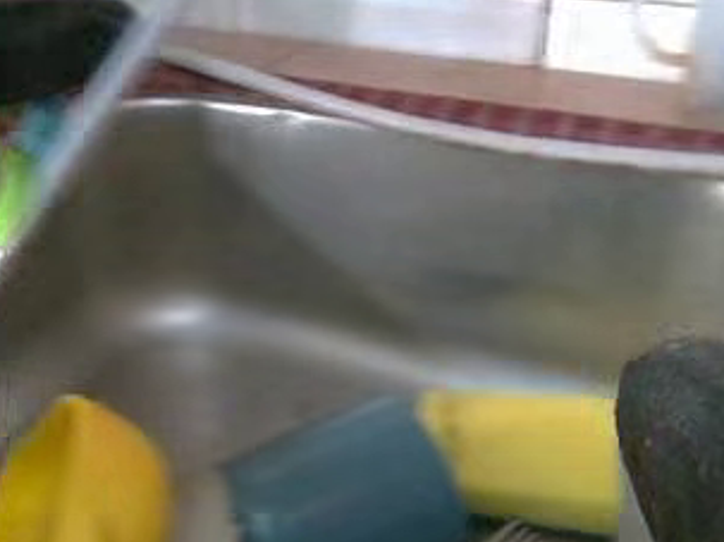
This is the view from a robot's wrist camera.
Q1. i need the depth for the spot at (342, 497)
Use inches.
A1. About 14.8 in.

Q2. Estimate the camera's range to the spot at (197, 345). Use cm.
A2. I'd say 56.1 cm.

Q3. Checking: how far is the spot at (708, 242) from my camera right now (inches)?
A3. Depth: 16.9 in.

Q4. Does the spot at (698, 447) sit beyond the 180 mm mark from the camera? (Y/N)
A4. N.

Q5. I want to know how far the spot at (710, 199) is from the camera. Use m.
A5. 0.422 m from the camera.

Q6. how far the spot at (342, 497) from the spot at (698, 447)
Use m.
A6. It's about 0.299 m.

